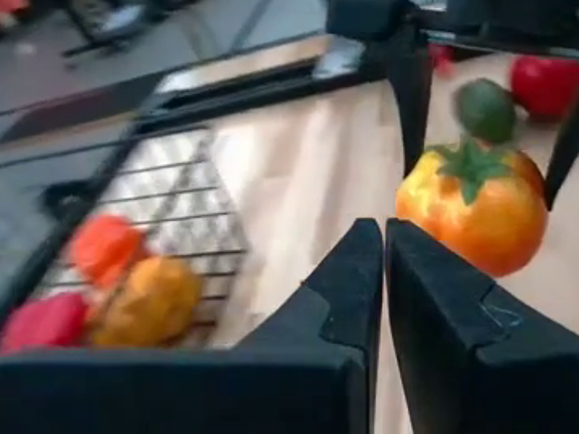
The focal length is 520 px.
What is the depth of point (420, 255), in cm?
8.5
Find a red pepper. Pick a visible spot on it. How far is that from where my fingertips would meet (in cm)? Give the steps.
Where the fingertips would meet: pixel (383, 239), depth ≈ 11.0 cm
Red pepper: pixel (45, 323), depth ≈ 40.0 cm
Ahead = object depth - fingertip depth = 40.0 - 11.0 = 29.0 cm
Right of the fingertips ≈ -23.3 cm
Down from the fingertips ≈ 11.6 cm
Straight-line distance = √(ahead² + right² + down²) = √(29.0² + (-23.3)² + 11.6²) = 39.0 cm
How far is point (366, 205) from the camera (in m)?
0.48
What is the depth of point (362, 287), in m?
0.07
